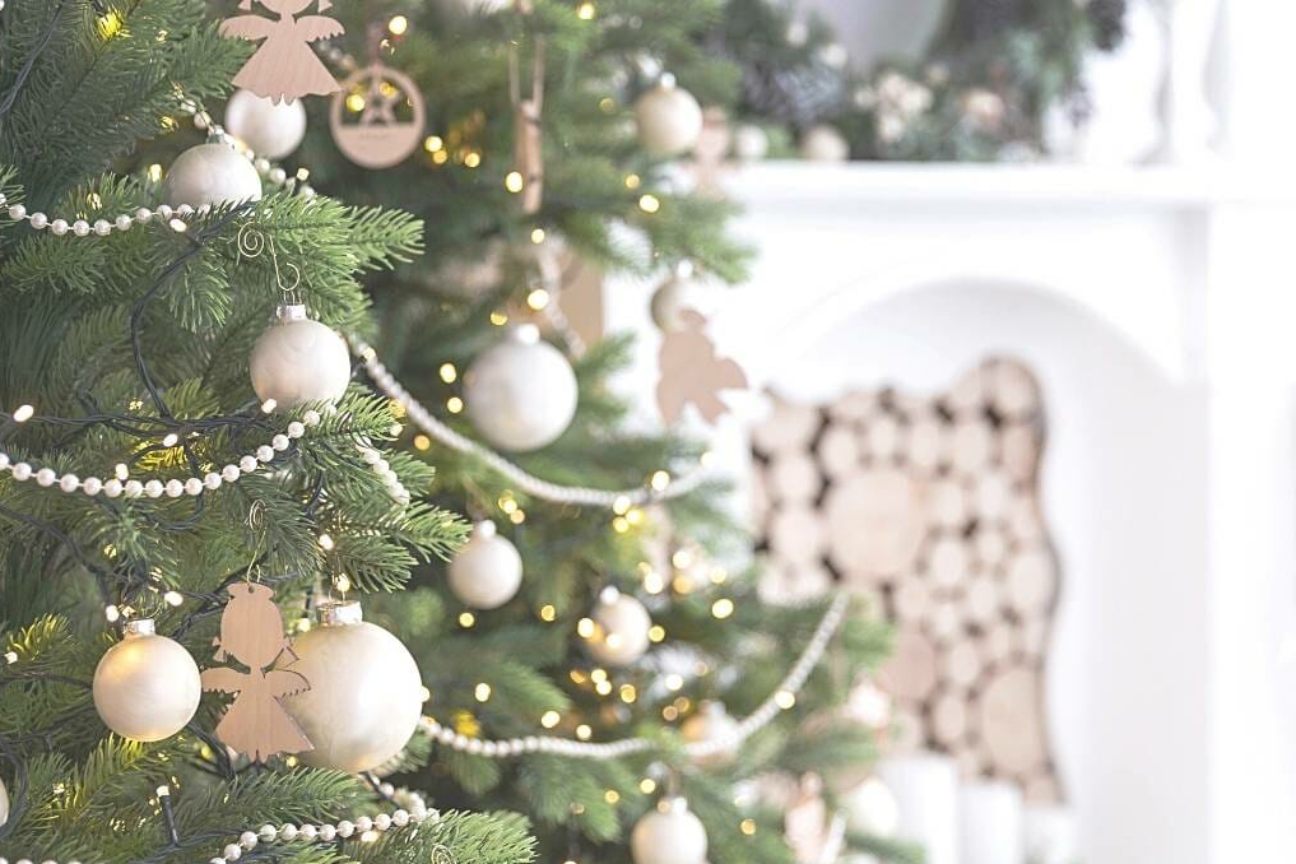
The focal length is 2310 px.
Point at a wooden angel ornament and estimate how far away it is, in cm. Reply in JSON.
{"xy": [259, 677], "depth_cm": 118.7}
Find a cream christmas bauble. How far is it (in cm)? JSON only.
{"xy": [354, 691], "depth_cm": 119.5}
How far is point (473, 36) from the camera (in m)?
1.668
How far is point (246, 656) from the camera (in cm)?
118.7
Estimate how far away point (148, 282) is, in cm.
124.4
